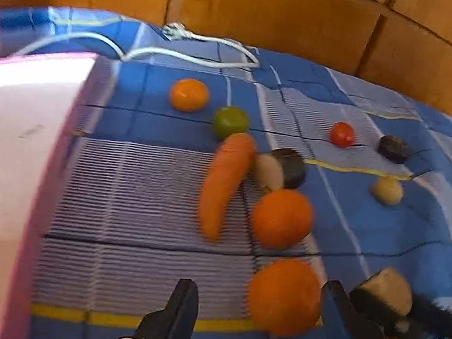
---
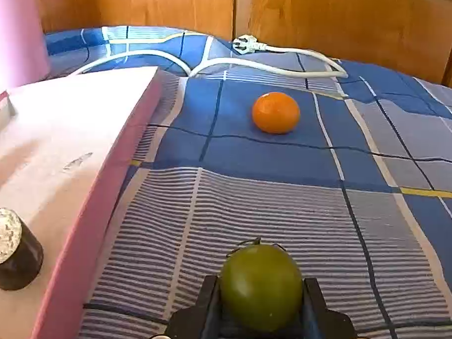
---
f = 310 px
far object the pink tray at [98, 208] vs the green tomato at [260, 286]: the pink tray
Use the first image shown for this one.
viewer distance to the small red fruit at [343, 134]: 13 inches
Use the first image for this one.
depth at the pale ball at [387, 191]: 11 inches
